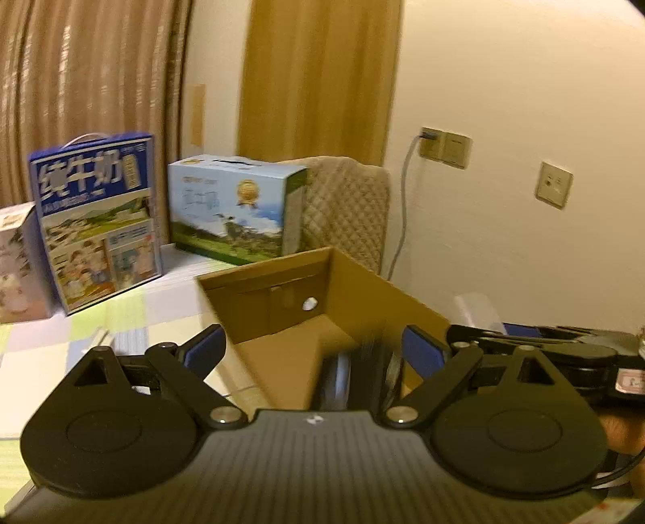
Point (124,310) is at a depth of forty-five centimetres.
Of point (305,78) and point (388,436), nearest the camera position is point (388,436).
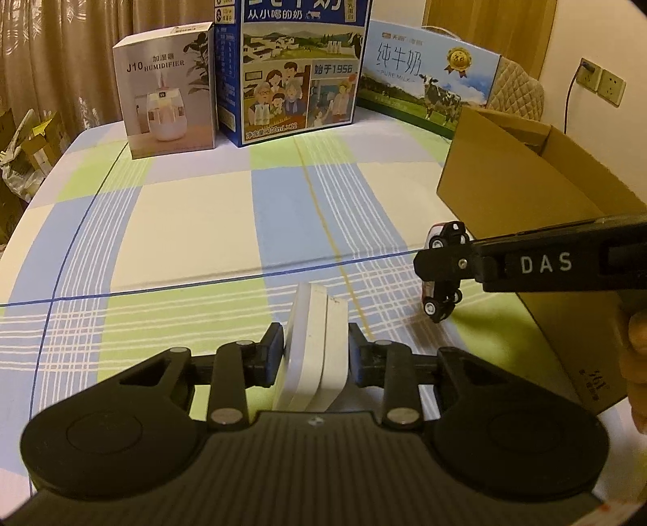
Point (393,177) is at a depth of forty centimetres.
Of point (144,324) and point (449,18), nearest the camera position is point (144,324).
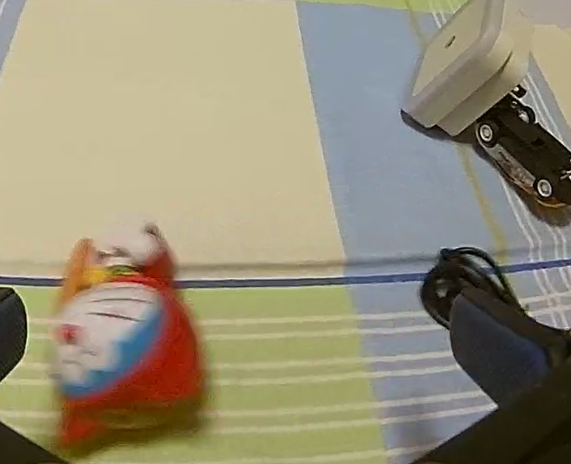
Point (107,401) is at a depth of eighteen centimetres.
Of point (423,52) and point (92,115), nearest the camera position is point (92,115).
